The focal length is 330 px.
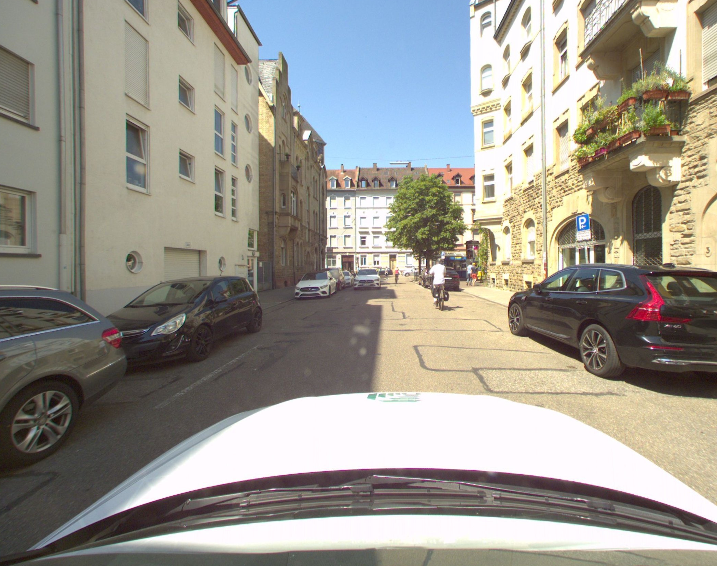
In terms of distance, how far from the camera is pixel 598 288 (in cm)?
458

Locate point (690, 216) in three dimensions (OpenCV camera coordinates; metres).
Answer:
(7.88, -1.54, 7.06)

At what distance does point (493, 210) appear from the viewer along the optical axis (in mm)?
20101

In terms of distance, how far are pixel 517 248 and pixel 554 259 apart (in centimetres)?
397

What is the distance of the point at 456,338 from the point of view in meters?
6.80

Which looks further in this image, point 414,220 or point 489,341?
point 414,220

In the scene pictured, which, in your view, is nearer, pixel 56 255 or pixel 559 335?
pixel 559 335

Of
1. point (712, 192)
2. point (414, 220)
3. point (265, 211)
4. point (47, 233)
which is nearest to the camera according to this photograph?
point (712, 192)

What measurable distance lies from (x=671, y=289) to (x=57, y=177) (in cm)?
1217

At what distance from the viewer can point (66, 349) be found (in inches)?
132

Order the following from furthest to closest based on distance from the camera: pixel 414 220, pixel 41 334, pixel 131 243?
pixel 414 220
pixel 131 243
pixel 41 334

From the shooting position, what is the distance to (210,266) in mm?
15240

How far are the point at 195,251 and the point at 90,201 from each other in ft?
17.8

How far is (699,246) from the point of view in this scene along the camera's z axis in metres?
6.88

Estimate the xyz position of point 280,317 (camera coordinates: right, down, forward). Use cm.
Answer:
(-244, 108, 1107)

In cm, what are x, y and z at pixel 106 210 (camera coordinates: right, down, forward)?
(-692, -203, 985)

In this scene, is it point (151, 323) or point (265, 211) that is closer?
point (151, 323)

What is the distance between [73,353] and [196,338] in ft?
8.38

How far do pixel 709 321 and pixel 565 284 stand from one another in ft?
6.65

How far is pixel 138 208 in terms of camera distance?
11025 millimetres

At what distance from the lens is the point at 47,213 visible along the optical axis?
8.27m

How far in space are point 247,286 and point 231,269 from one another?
30.7 ft

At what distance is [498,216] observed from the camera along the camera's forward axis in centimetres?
1999
